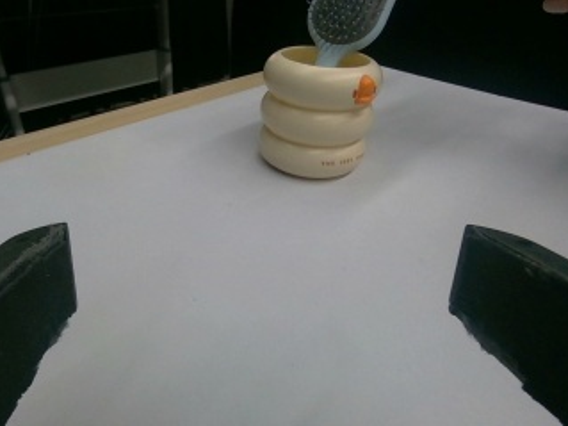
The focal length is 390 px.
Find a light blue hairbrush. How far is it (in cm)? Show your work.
Position in the image: (346, 20)
Endpoints: (310, 32), (380, 32)
Size in pixels = 380 − 310 = 70 px
Real size ≈ 6.0 cm
Depth = focal length × real size ÷ size in pixels = 390 × 6.0 ÷ 70 = 33.4 cm
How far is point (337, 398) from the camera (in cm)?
19.0
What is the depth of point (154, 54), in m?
1.883
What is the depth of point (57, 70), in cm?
160.1
